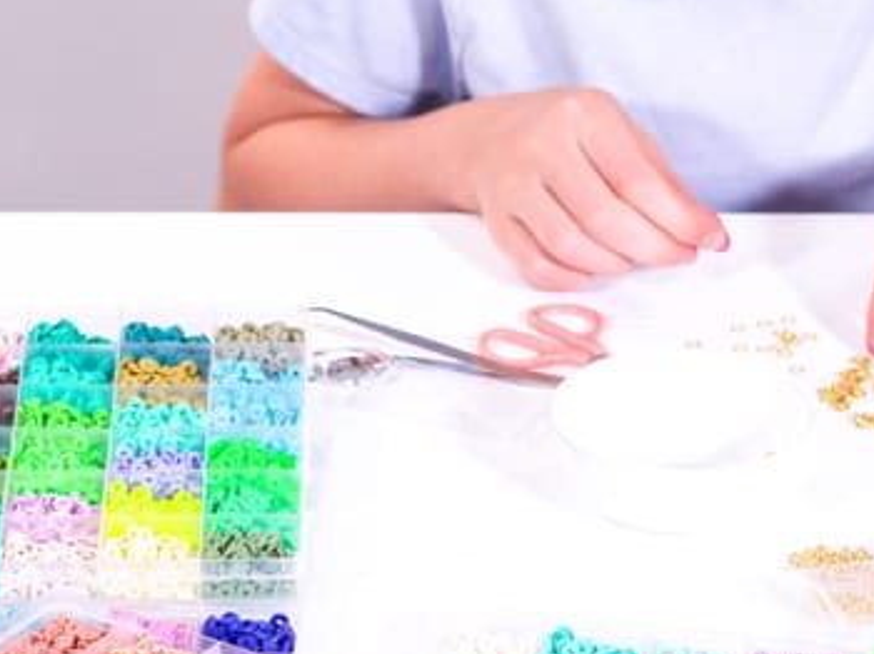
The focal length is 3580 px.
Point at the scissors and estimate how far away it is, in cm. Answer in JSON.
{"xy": [548, 338], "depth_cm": 136.3}
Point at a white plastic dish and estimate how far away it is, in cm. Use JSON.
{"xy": [677, 435], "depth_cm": 128.0}
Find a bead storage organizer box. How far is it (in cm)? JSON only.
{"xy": [108, 465], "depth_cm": 125.0}
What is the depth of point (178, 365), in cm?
131.0
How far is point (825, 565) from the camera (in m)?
1.223
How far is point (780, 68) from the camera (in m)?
1.516
